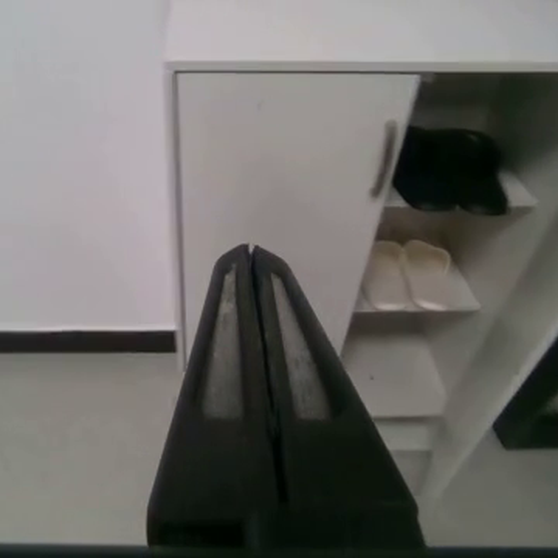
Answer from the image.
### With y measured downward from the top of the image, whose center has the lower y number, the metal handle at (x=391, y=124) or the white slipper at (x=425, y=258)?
The metal handle.

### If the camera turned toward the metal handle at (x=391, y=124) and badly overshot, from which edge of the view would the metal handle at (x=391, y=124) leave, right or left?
Left.

